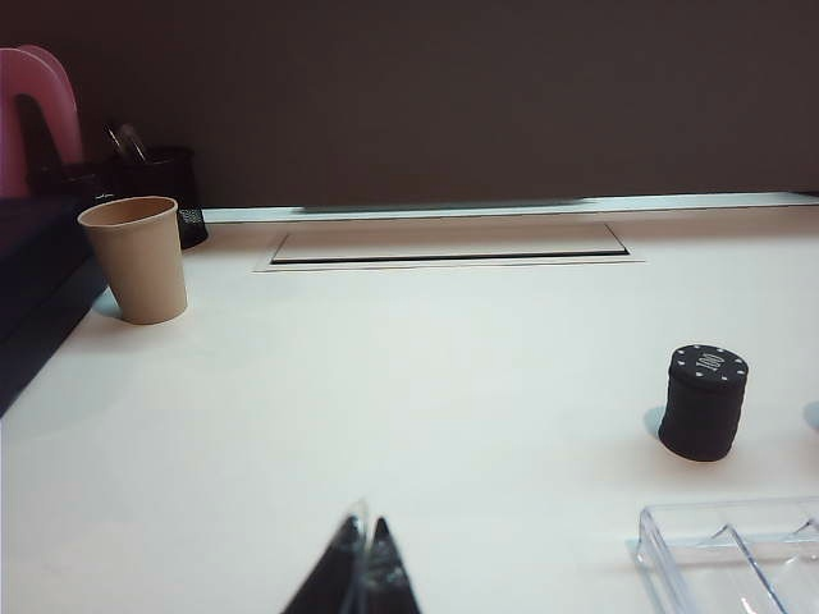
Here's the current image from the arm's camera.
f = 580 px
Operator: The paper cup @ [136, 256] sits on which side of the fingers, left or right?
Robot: left
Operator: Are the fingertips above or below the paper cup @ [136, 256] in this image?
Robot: below
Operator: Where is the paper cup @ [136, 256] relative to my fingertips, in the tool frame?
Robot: left 22.0 centimeters; down 10.9 centimeters; forward 35.8 centimeters
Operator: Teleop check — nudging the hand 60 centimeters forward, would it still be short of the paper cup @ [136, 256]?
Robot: no
